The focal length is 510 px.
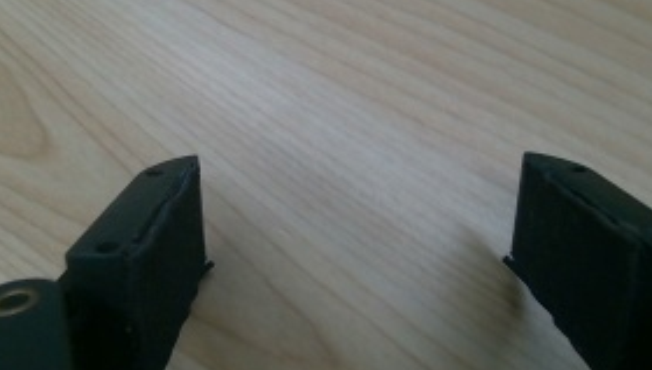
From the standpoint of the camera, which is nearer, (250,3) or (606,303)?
(606,303)

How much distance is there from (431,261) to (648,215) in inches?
1.91

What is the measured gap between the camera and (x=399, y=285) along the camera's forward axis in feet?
0.356

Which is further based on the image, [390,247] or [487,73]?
[487,73]

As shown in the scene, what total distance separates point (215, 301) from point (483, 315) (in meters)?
0.055

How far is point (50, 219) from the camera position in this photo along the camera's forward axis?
0.358ft

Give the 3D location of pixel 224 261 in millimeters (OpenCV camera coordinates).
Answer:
(-21, 16, 108)

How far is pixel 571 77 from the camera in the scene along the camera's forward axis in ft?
0.446

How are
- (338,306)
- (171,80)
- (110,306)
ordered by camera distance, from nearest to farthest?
(110,306) < (338,306) < (171,80)

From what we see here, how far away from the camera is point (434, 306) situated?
10.7cm

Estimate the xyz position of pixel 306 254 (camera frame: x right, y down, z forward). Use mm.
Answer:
(-4, 15, 110)

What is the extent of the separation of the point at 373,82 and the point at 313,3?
0.032 meters

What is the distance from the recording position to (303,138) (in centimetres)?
12.2

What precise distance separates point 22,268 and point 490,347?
9.7 centimetres

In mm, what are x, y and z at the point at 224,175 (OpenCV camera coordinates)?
(-23, -2, 117)

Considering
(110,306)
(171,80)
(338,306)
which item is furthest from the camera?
(171,80)

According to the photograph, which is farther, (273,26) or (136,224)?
(273,26)

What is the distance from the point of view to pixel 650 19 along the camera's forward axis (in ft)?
0.484

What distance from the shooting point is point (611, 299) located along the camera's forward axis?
0.227 ft

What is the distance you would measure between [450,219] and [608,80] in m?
0.064

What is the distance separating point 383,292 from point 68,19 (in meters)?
0.109

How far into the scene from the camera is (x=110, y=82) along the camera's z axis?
0.126 m

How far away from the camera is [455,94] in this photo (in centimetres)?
13.1
